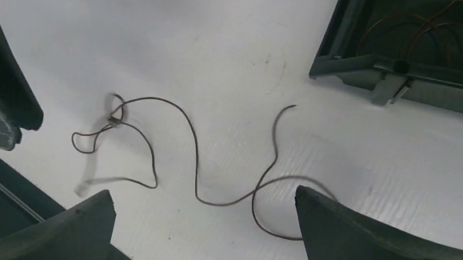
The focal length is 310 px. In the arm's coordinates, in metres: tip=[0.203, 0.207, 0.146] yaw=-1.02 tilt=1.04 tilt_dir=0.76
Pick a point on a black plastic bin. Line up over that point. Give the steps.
Black plastic bin: at (393, 43)
Where the gripper would land: (259, 195)
Gap right in the picture ≈ 0.112 m
Gap up in the picture ≈ 0.119 m
Picture right, in the arm's axes = (cos(yaw), sin(yaw)) = (cos(-1.02), sin(-1.02)) = (0.523, -0.852)
Picture up, in the arm's axes = (-sin(yaw), cos(yaw)) = (0.852, 0.523)
Move = gap right · picture right + gap up · picture up = 0.112 · (0.523, -0.852) + 0.119 · (0.852, 0.523) = (0.160, -0.033) m
New position = tip + move = (0.203, 0.207) + (0.160, -0.033) = (0.363, 0.174) m
Distance to move = √(0.160² + (-0.033)²) = 0.163 m
Lined up already (within 0.02 m)? 0.163 ≥ 0.02, so no
